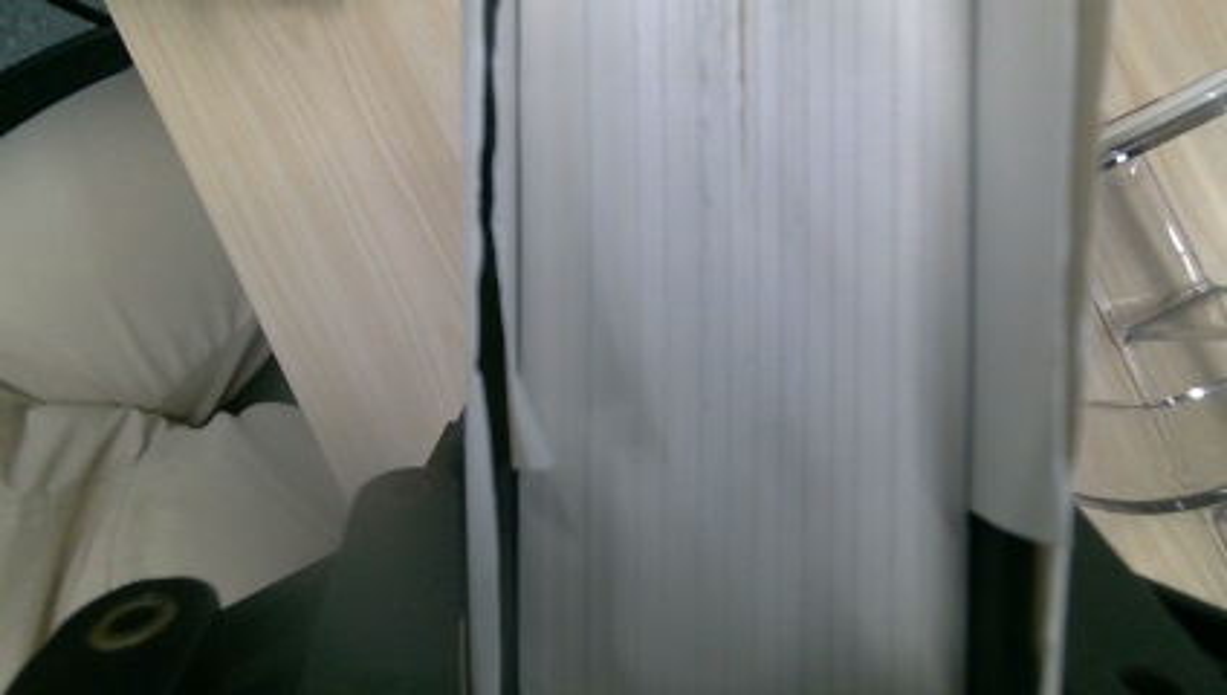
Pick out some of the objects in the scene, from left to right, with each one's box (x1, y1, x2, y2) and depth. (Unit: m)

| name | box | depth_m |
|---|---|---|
| beige cushion | [0, 72, 269, 423] | 0.366 |
| beige cushion | [0, 391, 344, 686] | 0.345 |

